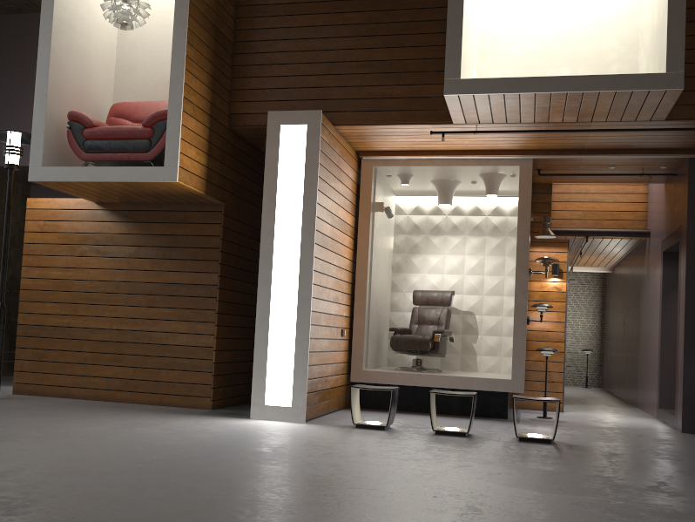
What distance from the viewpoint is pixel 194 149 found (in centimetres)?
762

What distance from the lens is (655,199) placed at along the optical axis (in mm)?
10906

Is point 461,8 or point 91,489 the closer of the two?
point 91,489

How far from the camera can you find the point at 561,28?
8.54 metres

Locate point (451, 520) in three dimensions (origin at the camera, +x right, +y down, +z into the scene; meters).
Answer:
(0.50, 1.25, 3.68)

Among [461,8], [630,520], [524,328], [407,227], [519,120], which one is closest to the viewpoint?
[630,520]

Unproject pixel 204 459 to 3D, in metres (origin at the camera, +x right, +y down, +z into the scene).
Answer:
(-0.95, 1.31, 5.03)

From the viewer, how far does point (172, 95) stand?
7358 millimetres

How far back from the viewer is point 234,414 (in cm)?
779

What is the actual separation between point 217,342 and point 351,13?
3786 mm

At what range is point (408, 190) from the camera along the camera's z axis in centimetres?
1074

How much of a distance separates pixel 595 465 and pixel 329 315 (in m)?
3.39

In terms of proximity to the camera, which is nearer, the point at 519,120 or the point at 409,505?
the point at 409,505

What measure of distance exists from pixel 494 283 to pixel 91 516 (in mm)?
7828

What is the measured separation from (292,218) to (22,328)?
358 centimetres

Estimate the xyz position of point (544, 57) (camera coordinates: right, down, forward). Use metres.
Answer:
(2.15, -2.22, 8.55)

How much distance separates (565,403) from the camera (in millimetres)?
11974

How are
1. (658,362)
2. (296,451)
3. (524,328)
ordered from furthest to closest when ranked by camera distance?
(658,362) > (524,328) > (296,451)

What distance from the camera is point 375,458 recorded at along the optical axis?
17.9ft

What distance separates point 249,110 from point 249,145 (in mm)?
726

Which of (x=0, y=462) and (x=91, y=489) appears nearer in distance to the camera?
(x=91, y=489)

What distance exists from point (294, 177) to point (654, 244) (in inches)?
226

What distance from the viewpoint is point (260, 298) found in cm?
765
